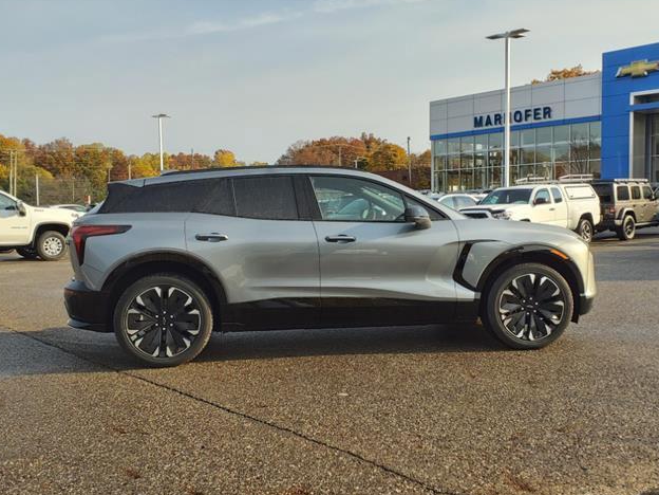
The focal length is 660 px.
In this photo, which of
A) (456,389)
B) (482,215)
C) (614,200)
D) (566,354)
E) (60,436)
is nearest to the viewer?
(60,436)

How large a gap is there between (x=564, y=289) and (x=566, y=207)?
13.9m

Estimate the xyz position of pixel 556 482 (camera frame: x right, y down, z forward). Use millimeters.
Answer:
(1139, 1181, 3305)

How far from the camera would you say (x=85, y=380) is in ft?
17.7

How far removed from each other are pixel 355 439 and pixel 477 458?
0.74 meters

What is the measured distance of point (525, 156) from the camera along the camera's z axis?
47.6 m

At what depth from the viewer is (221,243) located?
5.64 metres

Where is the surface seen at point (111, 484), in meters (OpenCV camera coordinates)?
(-1.13, 1.23, 3.40)

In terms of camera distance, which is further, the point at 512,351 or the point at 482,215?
the point at 482,215

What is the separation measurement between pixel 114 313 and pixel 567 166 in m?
43.6

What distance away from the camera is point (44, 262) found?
17.0m

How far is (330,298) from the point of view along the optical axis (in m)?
5.71

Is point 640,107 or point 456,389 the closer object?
point 456,389

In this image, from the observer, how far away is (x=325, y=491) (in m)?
3.26

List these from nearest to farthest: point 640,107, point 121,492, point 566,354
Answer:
point 121,492, point 566,354, point 640,107

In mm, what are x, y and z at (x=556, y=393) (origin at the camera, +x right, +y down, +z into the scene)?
(1621, 1047, 4705)

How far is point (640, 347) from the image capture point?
604 cm

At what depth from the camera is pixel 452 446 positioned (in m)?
3.78

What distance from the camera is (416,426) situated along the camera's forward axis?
412cm

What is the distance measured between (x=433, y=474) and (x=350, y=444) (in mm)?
608

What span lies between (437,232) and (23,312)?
237 inches

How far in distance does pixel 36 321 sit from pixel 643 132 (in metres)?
42.7

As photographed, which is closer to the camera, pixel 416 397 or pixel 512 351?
pixel 416 397
